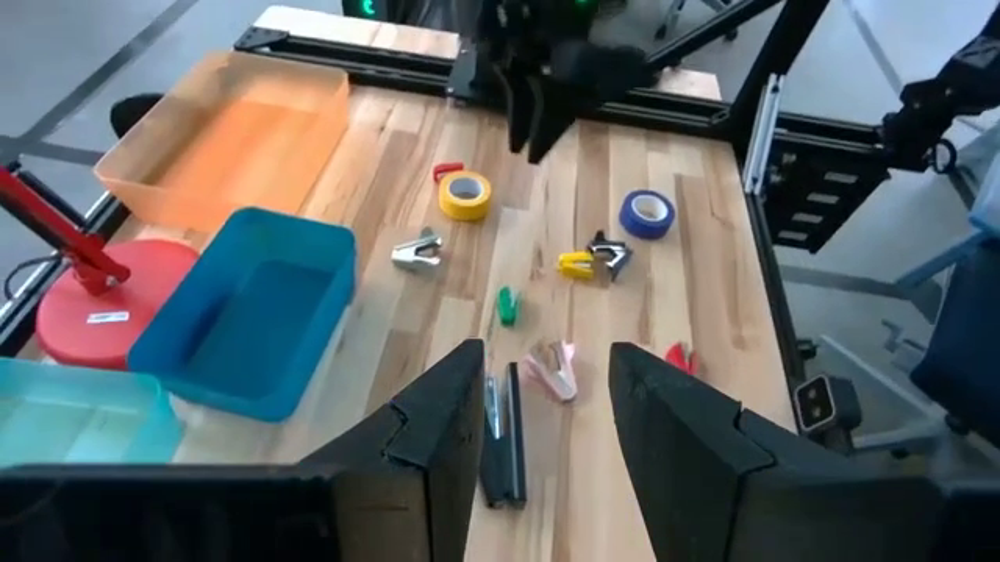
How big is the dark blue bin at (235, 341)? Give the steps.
Real span ≈ 19.0 cm
Opposite edges: (202, 402), (294, 217)
Span in the image = √((294 − 202)² + (402 − 217)²) = 207 px
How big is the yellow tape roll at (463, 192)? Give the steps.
Real span ≈ 5.9 cm
Opposite edges: (439, 195), (489, 195)
Span in the image = 489 − 439 = 50 px
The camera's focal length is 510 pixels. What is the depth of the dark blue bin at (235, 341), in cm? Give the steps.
Distance = focal length × real span / span in the image = 510 × 19.0 / 207 = 46.8 cm
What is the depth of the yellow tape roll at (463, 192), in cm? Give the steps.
Distance = focal length × real span / span in the image = 510 × 5.9 / 50 = 60.2 cm
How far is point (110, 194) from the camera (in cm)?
55.1
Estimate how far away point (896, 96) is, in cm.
249.7
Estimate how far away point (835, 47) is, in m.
2.748
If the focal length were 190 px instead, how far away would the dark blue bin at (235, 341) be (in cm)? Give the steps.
Distance = focal length × real span / span in the image = 190 × 19.0 / 207 = 17.4 cm
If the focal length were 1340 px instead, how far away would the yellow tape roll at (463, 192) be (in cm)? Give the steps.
Distance = focal length × real span / span in the image = 1340 × 5.9 / 50 = 158.1 cm
